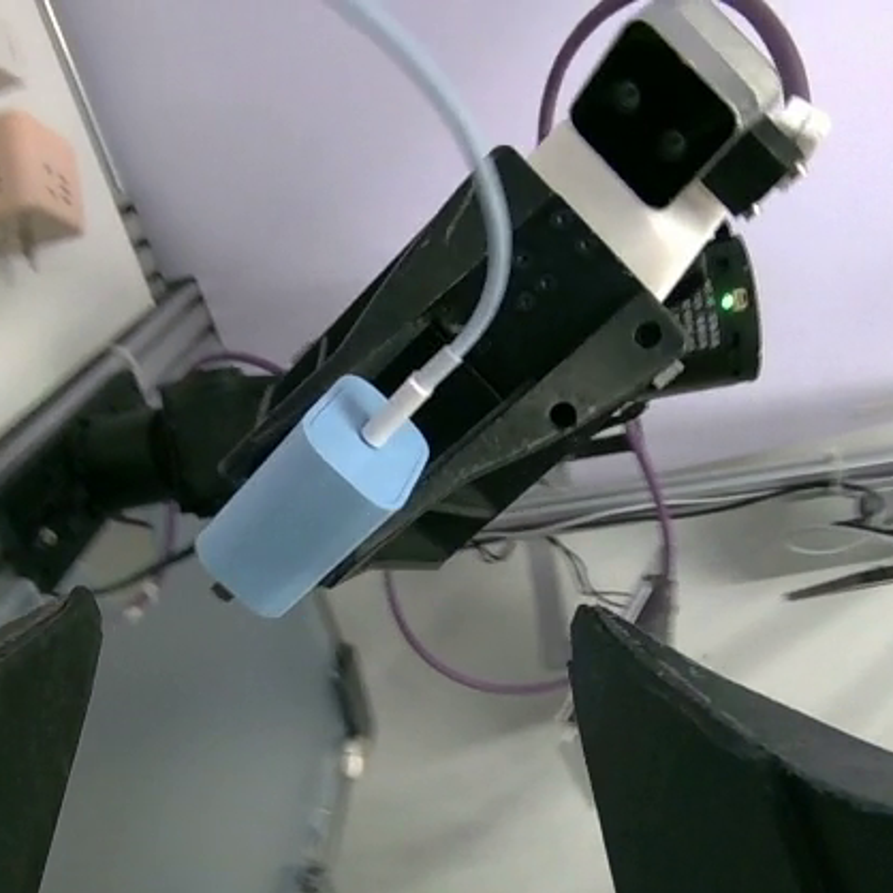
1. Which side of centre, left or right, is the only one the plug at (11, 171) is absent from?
right
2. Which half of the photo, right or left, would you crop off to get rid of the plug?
left
